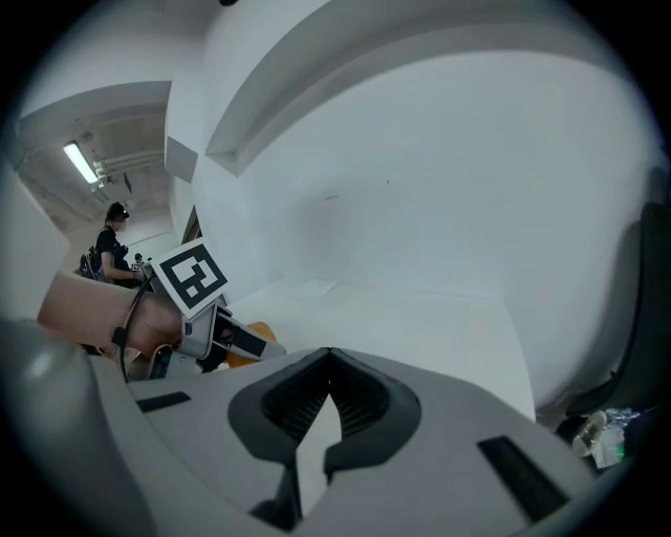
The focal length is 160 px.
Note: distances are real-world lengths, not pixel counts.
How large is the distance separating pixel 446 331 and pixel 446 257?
0.555 feet

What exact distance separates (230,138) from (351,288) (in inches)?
33.98

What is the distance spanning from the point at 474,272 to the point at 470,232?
3.58 inches

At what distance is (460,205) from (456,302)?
0.21 metres

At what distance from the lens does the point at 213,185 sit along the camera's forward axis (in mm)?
622

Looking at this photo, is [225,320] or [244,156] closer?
[225,320]

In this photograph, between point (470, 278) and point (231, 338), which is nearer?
point (231, 338)

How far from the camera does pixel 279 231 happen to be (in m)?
0.65

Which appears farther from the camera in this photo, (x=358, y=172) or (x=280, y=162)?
(x=280, y=162)

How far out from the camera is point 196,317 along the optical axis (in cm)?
11.5

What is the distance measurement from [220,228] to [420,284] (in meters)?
0.89

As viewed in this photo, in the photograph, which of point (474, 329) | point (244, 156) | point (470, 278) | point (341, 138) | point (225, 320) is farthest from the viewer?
point (244, 156)

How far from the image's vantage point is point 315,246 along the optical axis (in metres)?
0.56

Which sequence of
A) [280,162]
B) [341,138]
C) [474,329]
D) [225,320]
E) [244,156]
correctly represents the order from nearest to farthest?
[225,320], [474,329], [341,138], [280,162], [244,156]

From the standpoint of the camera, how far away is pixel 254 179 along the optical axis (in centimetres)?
63.4

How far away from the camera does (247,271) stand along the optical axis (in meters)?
0.81

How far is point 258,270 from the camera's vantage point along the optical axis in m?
0.85

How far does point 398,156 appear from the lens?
0.30m

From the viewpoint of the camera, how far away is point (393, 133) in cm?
28.2

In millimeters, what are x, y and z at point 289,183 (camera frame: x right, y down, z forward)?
(-162, -308, 517)

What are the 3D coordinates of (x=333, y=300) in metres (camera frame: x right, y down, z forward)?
(-0.003, 0.089, 0.439)

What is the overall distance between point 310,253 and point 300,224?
0.364 feet

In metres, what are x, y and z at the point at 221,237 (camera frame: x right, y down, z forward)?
(-0.569, -0.157, 0.691)
